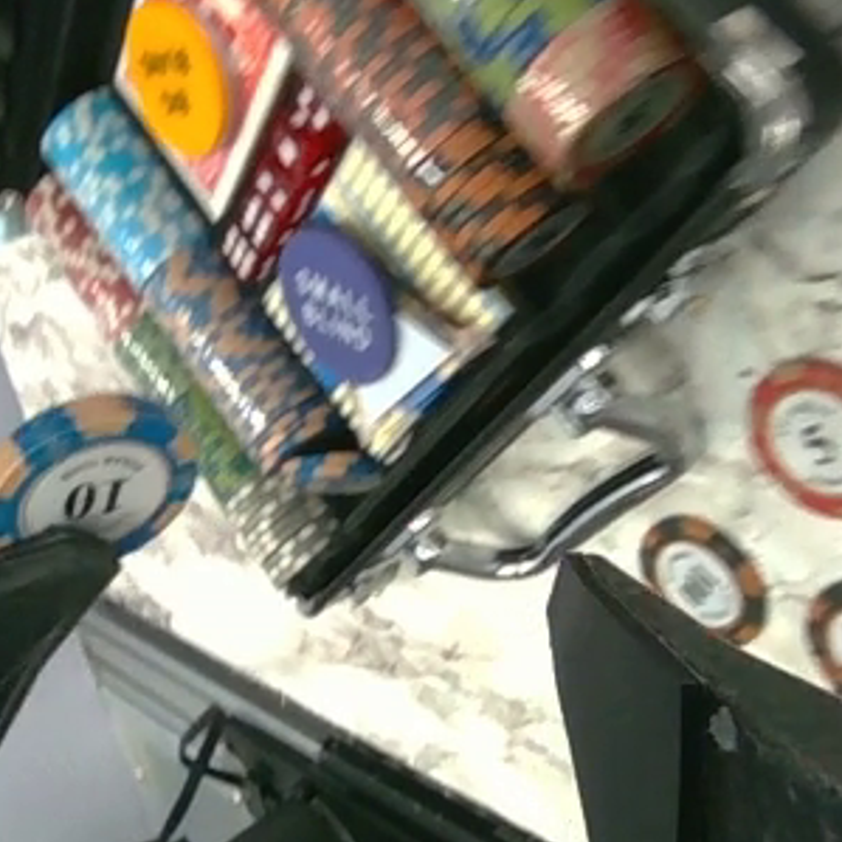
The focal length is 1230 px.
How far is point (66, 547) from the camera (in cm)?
21.8
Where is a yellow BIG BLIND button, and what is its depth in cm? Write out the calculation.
Position in the image: (173, 54)
Edges: (154, 2), (202, 155)
Apparent span = sqrt((202 - 154)^2 + (155 - 2)^2) = 160 px
Actual span: about 4.7 cm
Distance from the camera = focal length * actual span / apparent span = 1230 * 4.7 / 160 = 36.1 cm
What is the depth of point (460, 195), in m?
0.278
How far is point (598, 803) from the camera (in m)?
0.127
